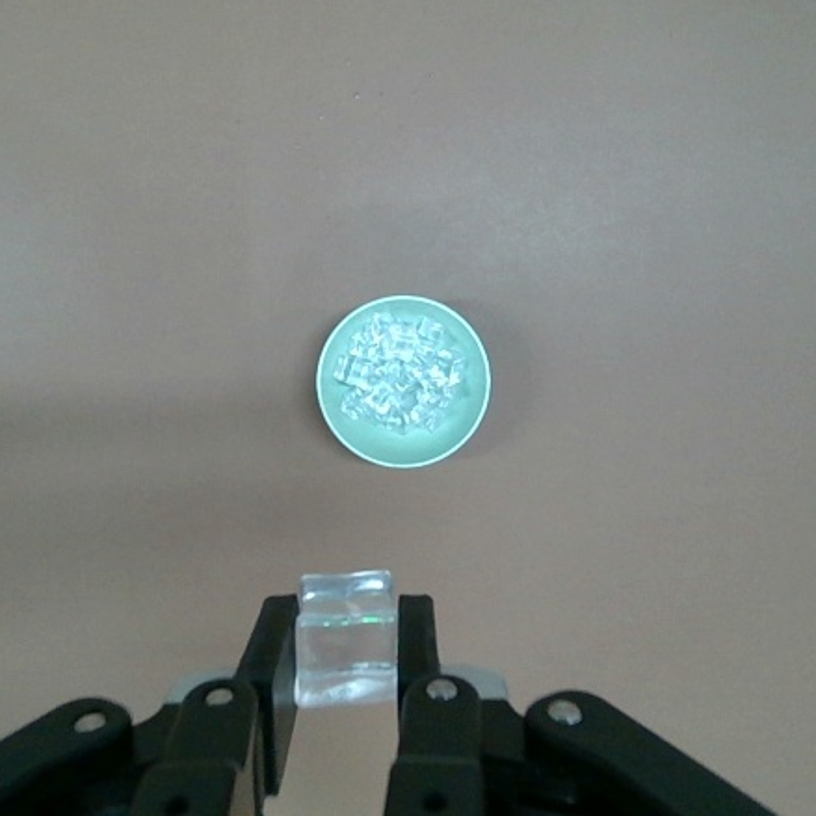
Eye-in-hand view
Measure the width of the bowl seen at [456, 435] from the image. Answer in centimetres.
13.8
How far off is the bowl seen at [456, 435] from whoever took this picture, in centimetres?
57.3
